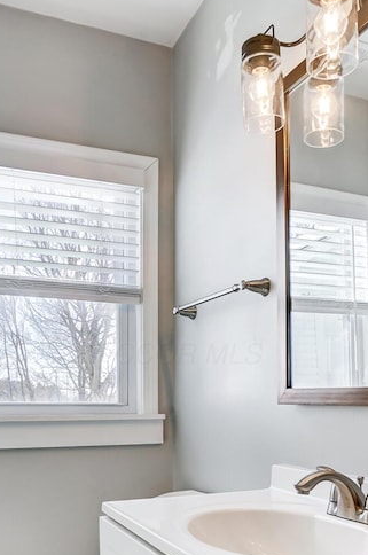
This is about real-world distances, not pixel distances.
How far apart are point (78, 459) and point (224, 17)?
5.28 feet

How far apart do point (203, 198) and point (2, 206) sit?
0.73m

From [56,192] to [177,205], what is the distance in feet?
1.55

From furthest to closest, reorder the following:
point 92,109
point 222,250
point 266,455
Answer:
point 92,109
point 222,250
point 266,455

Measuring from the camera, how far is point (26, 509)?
1.99 m

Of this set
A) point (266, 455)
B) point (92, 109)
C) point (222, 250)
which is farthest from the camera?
point (92, 109)

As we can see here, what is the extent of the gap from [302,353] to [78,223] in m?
1.13

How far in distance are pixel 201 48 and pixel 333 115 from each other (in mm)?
971

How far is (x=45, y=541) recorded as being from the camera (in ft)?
6.57

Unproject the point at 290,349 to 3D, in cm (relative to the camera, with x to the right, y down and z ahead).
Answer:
(28, 19, 153)

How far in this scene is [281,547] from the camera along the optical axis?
1179 millimetres

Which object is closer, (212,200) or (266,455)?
(266,455)

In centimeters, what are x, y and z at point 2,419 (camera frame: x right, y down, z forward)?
(-63, 49, 198)

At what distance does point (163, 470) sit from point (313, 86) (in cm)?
148

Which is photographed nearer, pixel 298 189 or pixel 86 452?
pixel 298 189

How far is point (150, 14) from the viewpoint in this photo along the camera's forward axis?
2.32 metres

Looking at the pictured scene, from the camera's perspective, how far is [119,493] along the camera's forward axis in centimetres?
214

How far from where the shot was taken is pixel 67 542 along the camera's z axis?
2027 millimetres

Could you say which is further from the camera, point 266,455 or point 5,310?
point 5,310

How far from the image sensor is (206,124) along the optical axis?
2.16 metres

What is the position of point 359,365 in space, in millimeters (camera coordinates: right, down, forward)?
(394, 200, 1295)

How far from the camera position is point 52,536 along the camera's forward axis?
2.01m

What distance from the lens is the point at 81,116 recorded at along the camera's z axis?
2316 mm
